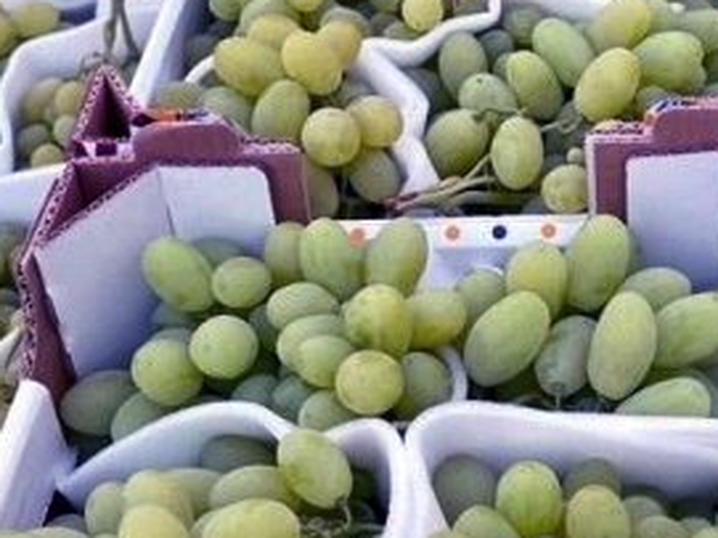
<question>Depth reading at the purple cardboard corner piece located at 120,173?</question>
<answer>About 70.2 centimeters</answer>
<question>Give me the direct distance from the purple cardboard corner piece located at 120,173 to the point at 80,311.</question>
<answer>About 5.0 centimeters</answer>
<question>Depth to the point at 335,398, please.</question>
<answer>About 64.9 centimeters</answer>
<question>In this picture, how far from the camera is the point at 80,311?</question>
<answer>About 69.7 centimeters</answer>
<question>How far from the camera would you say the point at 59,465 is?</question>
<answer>About 67.7 centimeters</answer>
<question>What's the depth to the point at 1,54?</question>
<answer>About 94.1 centimeters</answer>
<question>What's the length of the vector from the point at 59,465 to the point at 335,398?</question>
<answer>About 10.3 centimeters</answer>
